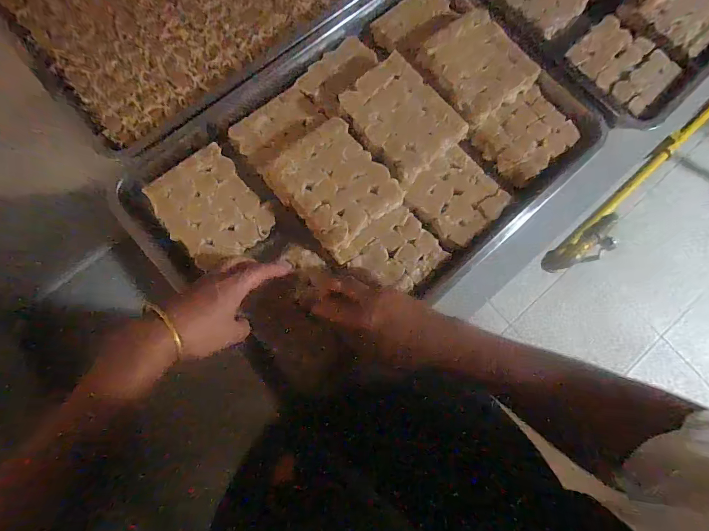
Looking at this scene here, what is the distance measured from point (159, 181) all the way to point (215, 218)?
0.288 feet

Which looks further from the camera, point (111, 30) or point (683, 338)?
point (683, 338)

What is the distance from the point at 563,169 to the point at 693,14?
0.349 meters

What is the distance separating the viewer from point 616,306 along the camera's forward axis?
4.783ft

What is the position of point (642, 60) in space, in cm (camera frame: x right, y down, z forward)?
(43.5, -31.0, 55.7)

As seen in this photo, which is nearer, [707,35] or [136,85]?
[136,85]

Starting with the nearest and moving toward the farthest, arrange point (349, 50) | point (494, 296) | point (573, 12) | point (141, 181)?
point (141, 181) → point (349, 50) → point (573, 12) → point (494, 296)

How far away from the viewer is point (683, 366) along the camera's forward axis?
1364mm

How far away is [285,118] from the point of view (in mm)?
509

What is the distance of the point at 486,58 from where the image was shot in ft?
1.639

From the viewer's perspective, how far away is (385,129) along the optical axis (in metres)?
0.485

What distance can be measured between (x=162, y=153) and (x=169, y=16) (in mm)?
206

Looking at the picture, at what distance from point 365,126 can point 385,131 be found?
1.07 inches

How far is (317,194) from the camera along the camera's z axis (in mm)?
468

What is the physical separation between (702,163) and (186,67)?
1890 millimetres

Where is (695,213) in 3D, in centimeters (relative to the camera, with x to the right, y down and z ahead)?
(141.4, -21.5, 152.8)

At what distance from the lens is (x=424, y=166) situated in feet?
1.610

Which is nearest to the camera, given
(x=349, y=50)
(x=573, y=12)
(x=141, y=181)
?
(x=141, y=181)

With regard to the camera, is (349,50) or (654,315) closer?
(349,50)

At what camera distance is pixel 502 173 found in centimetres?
52.6

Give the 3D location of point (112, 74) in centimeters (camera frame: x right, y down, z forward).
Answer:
(-32.7, -25.8, 49.7)

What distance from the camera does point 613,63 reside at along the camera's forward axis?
0.554 metres

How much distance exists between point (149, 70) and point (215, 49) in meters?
0.094
